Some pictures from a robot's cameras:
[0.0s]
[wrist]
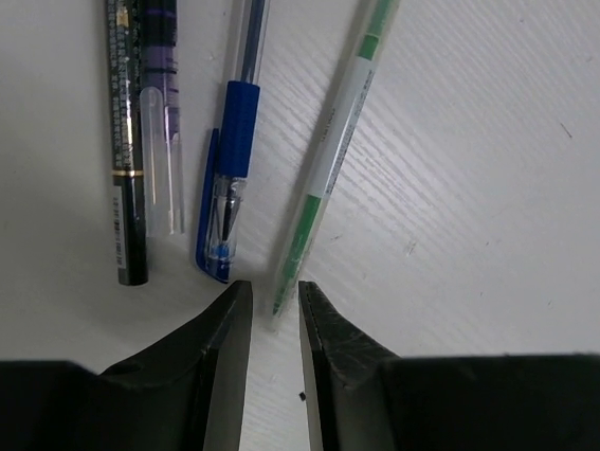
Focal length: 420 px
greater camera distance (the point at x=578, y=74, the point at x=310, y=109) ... The point at x=578, y=74
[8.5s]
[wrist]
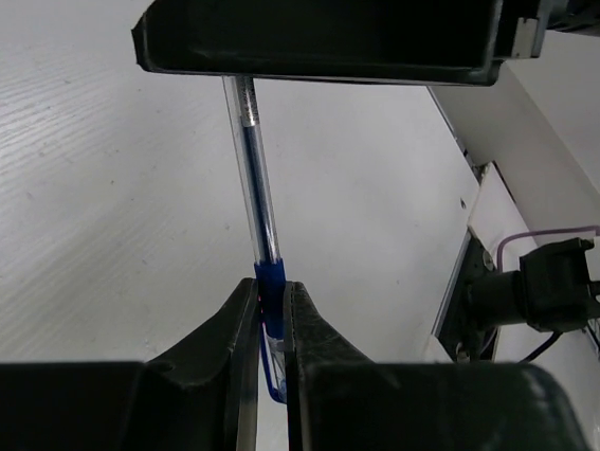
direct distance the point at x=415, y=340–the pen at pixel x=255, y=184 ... 13.3 in
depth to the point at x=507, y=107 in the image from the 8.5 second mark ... 26.0 in
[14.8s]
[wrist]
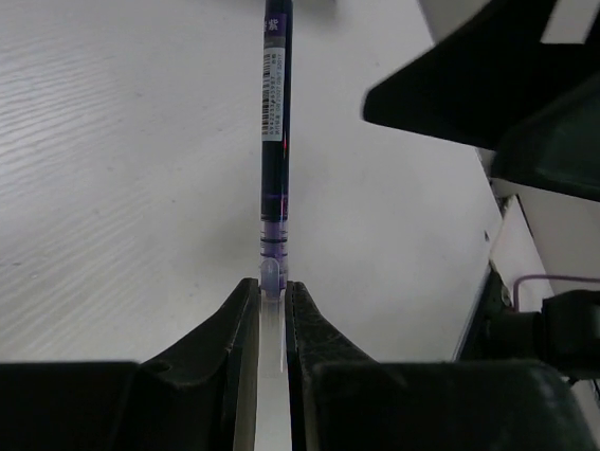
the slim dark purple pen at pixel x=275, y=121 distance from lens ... 5.4 in
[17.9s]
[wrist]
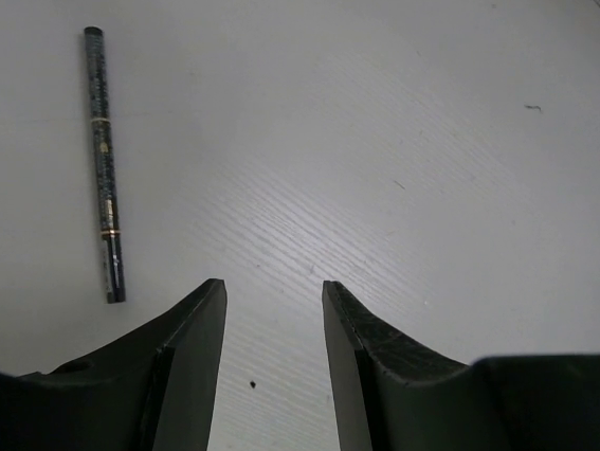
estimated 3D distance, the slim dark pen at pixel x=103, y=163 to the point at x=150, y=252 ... 2.0 in
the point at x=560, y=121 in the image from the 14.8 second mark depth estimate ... 3.9 in
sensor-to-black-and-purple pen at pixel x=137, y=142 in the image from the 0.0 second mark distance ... 4.9 in
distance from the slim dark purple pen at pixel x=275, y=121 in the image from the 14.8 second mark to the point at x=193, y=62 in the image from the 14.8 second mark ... 6.5 in
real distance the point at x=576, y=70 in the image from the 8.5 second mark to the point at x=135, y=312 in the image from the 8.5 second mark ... 26.0 in
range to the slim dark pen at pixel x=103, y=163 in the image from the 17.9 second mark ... 8.2 in
